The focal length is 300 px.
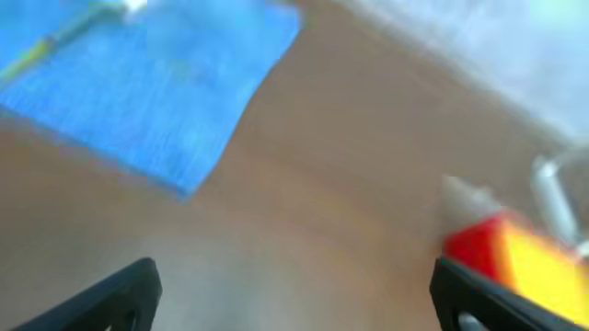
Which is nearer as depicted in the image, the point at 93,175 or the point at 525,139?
the point at 93,175

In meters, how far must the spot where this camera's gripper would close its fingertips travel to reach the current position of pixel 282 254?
0.144

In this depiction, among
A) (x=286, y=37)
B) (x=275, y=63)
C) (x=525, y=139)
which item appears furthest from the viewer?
(x=525, y=139)

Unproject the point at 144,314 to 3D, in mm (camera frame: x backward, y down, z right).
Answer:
(-92, 46, -45)

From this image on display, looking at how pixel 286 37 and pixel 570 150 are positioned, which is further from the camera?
pixel 570 150

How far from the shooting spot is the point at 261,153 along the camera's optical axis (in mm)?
284

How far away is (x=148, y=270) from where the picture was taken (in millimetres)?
95

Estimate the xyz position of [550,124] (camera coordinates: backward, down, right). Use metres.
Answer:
(-0.610, -0.087, 0.541)

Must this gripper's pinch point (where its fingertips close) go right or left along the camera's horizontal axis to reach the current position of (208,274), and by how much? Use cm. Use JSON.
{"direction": "left", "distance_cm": 5.5}

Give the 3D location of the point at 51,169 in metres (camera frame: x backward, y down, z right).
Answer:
(-0.196, 0.002, -0.156)

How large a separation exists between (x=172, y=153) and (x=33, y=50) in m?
0.135

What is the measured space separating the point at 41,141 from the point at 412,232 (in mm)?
333

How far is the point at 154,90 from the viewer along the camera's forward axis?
0.264 metres

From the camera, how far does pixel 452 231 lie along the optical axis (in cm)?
34.5

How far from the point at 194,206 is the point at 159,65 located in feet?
0.485

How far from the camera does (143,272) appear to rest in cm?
9.2

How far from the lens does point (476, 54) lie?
0.547 m

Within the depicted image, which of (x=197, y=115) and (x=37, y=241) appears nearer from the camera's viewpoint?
(x=37, y=241)

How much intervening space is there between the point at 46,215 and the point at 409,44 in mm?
595

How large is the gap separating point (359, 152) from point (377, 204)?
6.8 cm

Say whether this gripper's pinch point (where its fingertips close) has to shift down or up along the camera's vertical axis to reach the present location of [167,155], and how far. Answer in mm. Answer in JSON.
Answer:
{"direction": "up", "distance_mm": 44}

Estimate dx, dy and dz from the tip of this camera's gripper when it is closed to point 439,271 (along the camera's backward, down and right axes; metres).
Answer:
(0.009, -0.005, 0.044)

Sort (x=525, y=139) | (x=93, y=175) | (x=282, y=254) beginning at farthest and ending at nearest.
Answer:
(x=525, y=139), (x=282, y=254), (x=93, y=175)

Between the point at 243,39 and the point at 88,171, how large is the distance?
24.2 centimetres

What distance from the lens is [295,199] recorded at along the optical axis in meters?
0.272

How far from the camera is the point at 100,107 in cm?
23.3

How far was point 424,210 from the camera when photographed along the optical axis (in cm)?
34.5
